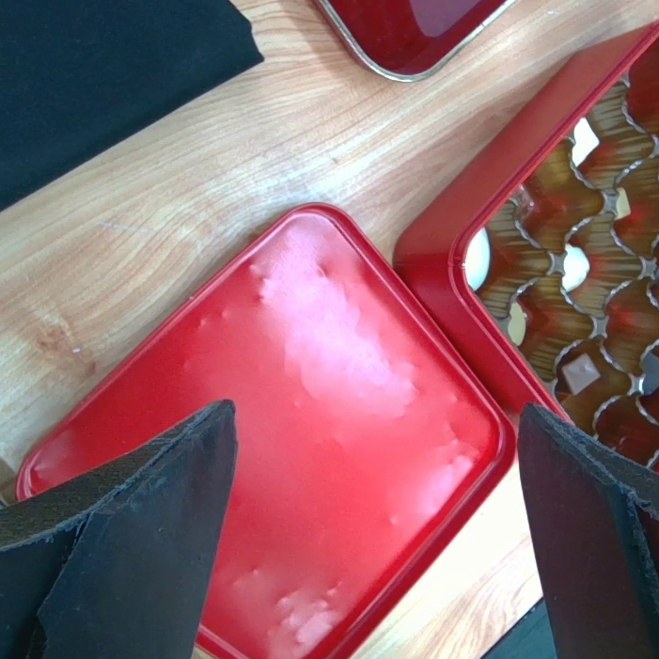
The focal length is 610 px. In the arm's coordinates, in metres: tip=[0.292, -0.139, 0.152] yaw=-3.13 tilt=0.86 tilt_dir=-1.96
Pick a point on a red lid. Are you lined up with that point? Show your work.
Red lid: pixel (305, 339)
Going straight down, the gripper lands at: (248, 354)
Gap right in the picture ≈ 0.028 m
Gap up in the picture ≈ 0.006 m
Picture right, in the arm's axes = (cos(yaw), sin(yaw)) = (cos(-3.13), sin(-3.13)) = (-1.000, -0.012)
Picture up, in the arm's axes = (-sin(yaw), cos(yaw)) = (0.012, -1.000)
Move = gap right * picture right + gap up * picture up = 0.028 * (-1.000, -0.012) + 0.006 * (0.012, -1.000) = (-0.028, -0.006) m
Goal = tip + move = (0.292, -0.139) + (-0.028, -0.006) = (0.264, -0.145) m
Length of the move = sqrt((-0.028)^2 + (-0.006)^2) = 0.029 m
Lined up (within 0.02 m)? 0.029 >= 0.02, so no
